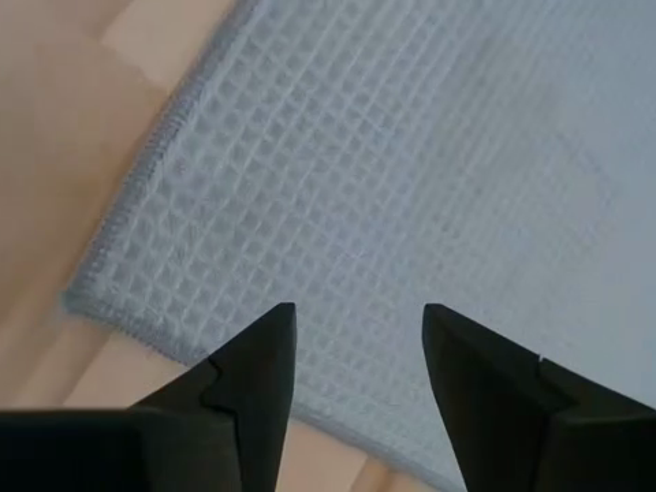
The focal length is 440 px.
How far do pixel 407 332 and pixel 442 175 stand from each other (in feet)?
0.21

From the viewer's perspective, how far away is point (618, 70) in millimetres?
228

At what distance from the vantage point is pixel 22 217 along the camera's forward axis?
0.379ft

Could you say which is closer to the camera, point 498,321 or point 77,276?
point 77,276

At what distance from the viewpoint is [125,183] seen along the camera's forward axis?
0.13 meters

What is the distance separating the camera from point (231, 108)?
5.38 inches

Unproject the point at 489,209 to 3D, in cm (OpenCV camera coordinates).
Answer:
(7.1, -1.6, 19.5)

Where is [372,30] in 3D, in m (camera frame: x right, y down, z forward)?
(0.016, -0.076, 0.157)

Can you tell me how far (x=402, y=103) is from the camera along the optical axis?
0.547 ft

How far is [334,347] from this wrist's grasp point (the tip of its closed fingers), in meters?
0.06

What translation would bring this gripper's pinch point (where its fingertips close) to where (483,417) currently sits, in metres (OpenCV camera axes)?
(0.018, 0.009, -0.033)

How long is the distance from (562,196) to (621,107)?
0.209ft

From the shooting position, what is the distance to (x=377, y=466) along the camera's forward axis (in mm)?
181

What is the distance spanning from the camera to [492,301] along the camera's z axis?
0.20 metres

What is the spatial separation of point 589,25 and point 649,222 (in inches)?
4.72

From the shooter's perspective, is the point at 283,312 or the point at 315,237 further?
the point at 315,237

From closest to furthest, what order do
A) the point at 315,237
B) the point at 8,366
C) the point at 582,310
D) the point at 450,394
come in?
the point at 450,394
the point at 8,366
the point at 315,237
the point at 582,310

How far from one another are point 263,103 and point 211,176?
0.097 ft

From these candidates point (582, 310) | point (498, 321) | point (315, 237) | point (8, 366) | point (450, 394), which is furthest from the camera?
point (582, 310)

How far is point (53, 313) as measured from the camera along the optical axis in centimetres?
12.1

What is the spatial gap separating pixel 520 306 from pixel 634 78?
0.458ft

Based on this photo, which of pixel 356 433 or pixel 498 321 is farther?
pixel 498 321

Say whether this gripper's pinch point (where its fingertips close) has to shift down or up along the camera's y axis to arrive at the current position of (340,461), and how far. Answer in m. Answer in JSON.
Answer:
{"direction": "down", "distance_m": 0.064}

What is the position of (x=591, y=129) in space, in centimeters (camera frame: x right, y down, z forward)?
(13.2, -5.9, 22.2)

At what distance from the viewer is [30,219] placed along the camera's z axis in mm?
116

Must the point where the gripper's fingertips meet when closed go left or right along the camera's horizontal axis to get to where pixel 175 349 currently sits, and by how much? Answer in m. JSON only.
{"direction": "left", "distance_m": 0.056}

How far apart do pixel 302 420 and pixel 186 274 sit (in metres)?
0.07
